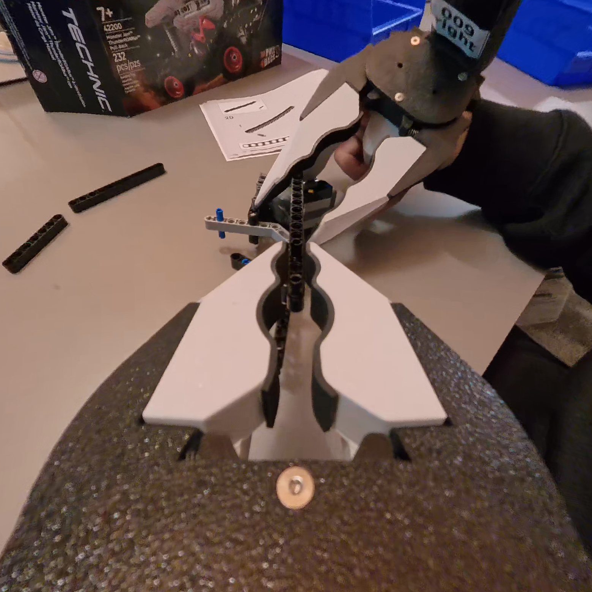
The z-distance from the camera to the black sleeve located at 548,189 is 235 millimeters.
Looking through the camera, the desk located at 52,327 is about 196 millimeters away.
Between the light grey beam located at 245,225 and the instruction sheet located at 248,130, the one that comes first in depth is the light grey beam.
